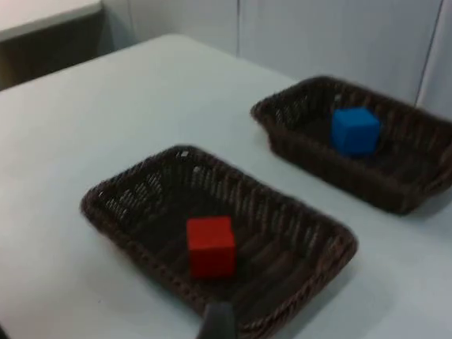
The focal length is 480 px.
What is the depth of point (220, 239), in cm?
51.9
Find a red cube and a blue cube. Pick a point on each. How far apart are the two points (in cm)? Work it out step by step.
Red cube: pixel (210, 237), depth ≈ 52.3 cm
Blue cube: pixel (355, 128), depth ≈ 67.7 cm
Difference in the image plane ≈ 25.1 cm
Depth difference = 67.7 - 52.3 = 15.4 cm
Distance = √(difference in the image plane² + depth difference²) = √(25.1² + 15.4²) = 29.4 cm
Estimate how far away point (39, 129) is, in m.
0.834
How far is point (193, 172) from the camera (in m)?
0.661
